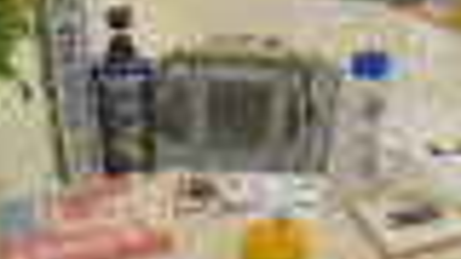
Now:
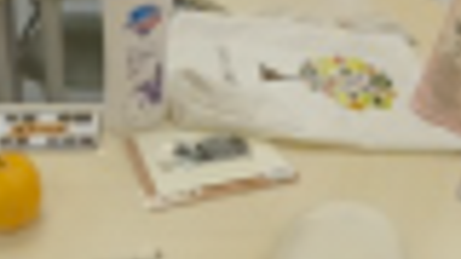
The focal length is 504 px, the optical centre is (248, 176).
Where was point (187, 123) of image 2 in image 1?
[392, 194]
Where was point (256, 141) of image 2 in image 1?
[446, 208]
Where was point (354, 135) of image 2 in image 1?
out of view
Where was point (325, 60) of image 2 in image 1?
out of view
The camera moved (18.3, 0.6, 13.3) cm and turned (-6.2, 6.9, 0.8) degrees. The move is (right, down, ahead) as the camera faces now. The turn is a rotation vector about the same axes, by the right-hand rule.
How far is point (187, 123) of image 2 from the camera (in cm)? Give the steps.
Match in image 1: (392, 194)
Lens distortion: too large to triangulate
Estimated depth ≈ 56.2 cm
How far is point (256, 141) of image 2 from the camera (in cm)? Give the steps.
Match in image 1: (446, 208)
Lens distortion: too large to triangulate
Estimated depth ≈ 56.4 cm
